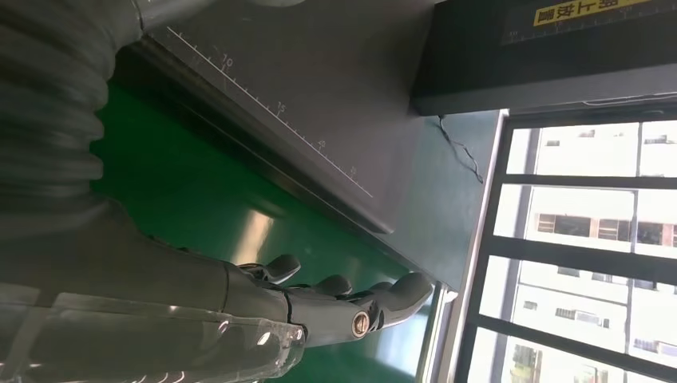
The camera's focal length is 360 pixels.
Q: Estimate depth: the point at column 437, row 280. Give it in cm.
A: Approximately 54.6 cm.
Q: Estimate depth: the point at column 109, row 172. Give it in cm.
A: Approximately 23.1 cm.
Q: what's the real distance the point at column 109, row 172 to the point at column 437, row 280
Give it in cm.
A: Approximately 46.1 cm.
